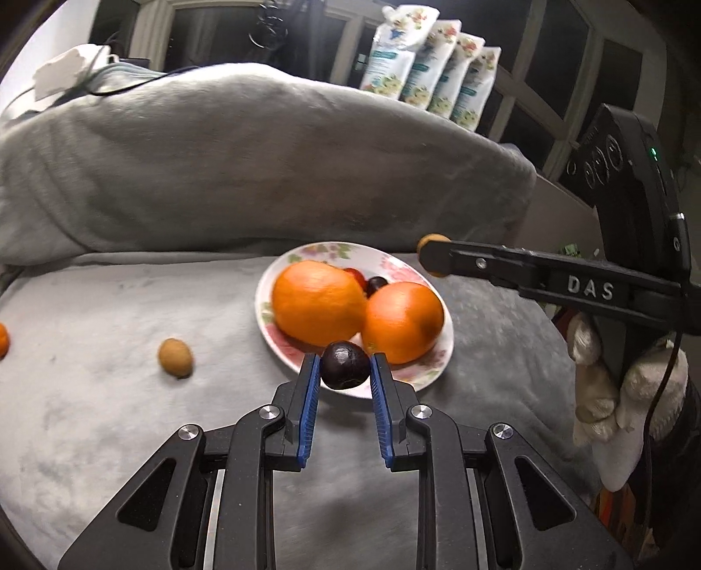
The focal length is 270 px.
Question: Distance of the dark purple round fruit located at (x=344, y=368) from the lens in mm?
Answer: 113

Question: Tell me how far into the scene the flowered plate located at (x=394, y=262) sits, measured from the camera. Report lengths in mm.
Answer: 294

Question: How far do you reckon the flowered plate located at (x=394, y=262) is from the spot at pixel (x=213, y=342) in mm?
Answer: 202

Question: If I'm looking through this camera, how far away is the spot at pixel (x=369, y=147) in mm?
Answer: 252

